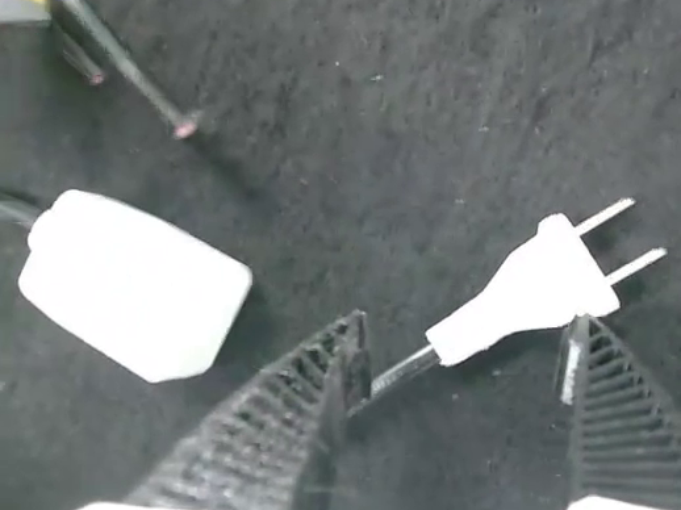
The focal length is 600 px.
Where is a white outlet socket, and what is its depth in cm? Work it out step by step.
Position in the image: (130, 284)
Edges: (76, 335), (144, 212)
Size in pixels = sqrt((144 - 76)^2 + (335 - 212)^2) = 141 px
Actual size: about 3.3 cm
Depth = focal length * actual size / size in pixels = 600 * 3.3 / 141 = 14.0 cm
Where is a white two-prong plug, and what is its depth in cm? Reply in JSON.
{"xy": [525, 292], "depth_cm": 13.3}
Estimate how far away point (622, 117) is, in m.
0.139
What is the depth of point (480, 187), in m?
0.144
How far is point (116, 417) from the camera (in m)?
0.158
